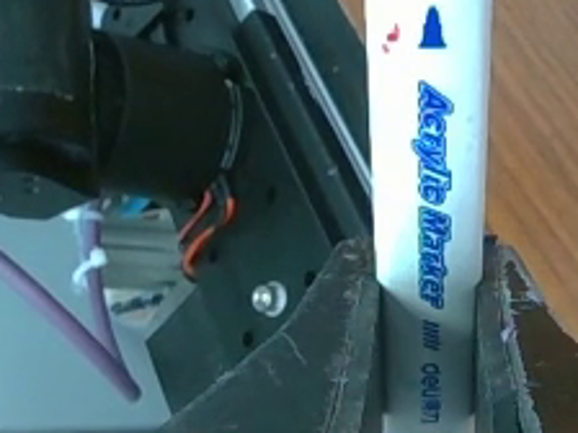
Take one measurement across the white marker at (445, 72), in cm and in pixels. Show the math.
True size ≈ 1.2 cm
Edge pixels: (370, 72), (488, 72)
Apparent size = 488 − 370 = 118 px
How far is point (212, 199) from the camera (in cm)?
41.1
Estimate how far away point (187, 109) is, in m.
0.386
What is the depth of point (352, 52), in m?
0.398
